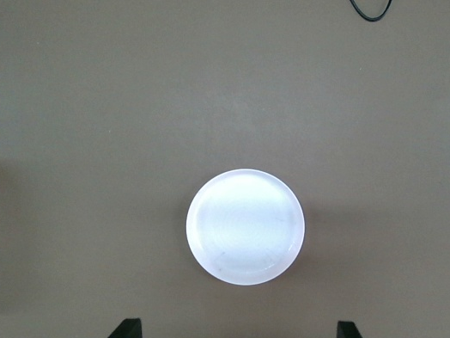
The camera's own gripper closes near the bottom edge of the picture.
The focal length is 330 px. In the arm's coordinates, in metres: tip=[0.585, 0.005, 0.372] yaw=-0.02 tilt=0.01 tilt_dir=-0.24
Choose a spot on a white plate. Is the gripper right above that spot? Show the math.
White plate: pixel (246, 225)
Spot straight below the gripper: (253, 217)
Gap right in the image ~ -0.012 m
Gap up in the image ~ -0.013 m
Image right, in the arm's axes = (cos(yaw), sin(yaw)) = (cos(-0.02), sin(-0.02)) = (1.000, -0.020)
Image up, in the arm's axes = (-sin(yaw), cos(yaw)) = (0.020, 1.000)
Move = gap right * image right + gap up * image up = -0.012 * (1.000, -0.020) + (-0.013) * (0.020, 1.000) = (-0.012, -0.013) m
Target = tip + move = (0.585, 0.005) + (-0.012, -0.013) = (0.573, -0.008) m
Length of the move = sqrt((-0.012)**2 + (-0.013)**2) = 0.018 m
Lined up (within 0.02 m)? 0.018 < 0.02, so yes
